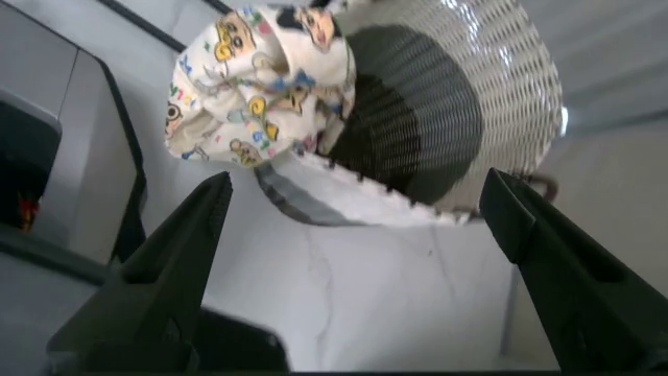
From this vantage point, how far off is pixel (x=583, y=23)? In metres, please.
Roughly 1.043 metres
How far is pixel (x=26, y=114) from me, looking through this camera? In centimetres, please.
Roughly 39.4 centimetres
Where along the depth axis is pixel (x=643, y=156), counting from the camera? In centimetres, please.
Roughly 99.7 centimetres
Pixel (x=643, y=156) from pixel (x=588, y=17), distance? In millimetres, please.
Roughly 457 millimetres
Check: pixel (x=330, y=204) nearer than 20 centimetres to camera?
No
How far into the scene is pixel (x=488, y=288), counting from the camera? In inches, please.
Roughly 41.5 inches
